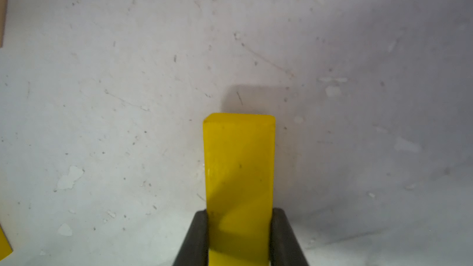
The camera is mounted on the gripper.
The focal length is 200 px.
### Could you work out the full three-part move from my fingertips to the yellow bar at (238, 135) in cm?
0.1 cm to the left; 4.4 cm up; 0.4 cm forward.

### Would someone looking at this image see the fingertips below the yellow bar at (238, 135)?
Yes.

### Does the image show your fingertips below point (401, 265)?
No.

